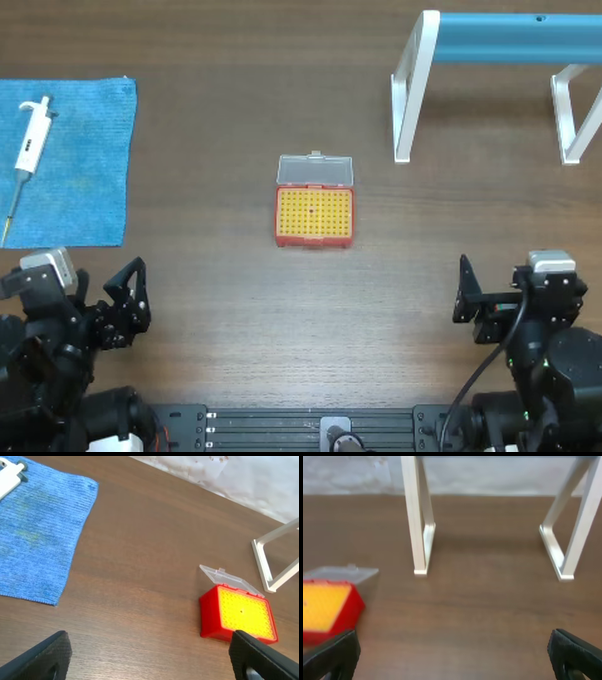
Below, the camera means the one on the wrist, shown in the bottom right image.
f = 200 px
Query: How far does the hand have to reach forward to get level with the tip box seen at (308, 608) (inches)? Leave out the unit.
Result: 6.1
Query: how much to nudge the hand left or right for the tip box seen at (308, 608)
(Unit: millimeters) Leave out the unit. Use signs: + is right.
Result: -215
